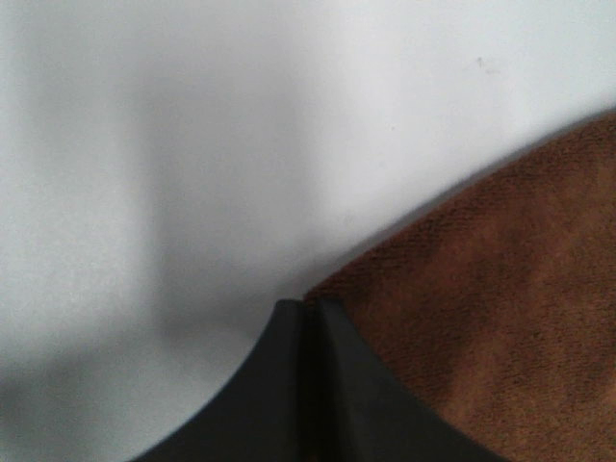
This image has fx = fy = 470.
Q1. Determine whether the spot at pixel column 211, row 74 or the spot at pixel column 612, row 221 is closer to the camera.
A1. It looks like the spot at pixel column 211, row 74 is nearer.

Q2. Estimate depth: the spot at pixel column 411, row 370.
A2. It's about 135 mm away.

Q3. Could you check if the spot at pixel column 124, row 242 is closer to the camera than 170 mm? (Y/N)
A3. Y

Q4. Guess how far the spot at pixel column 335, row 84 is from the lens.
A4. Somewhere near 135 mm.

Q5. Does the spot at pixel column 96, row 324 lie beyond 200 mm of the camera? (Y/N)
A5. N

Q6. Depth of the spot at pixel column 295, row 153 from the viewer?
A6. It's 132 mm away.

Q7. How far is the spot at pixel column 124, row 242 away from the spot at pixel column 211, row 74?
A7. 48 mm or so.

